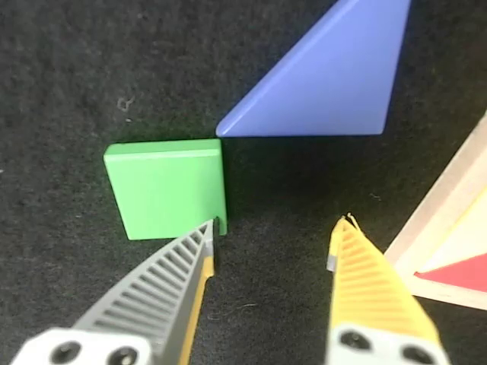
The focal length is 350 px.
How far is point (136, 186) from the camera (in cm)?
11.0
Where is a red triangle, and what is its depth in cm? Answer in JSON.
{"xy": [467, 274], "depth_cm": 13.7}
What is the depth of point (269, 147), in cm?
11.0
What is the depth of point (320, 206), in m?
0.123
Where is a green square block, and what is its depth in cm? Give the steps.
Location: (168, 188)
Edges: (114, 193), (223, 185)
Size in pixels = √((223 − 114)² + (193 − 185)²) = 109 px
Real size ≈ 3.5 cm
Depth = focal length × real size ÷ size in pixels = 350 × 3.5 ÷ 109 = 11.2 cm
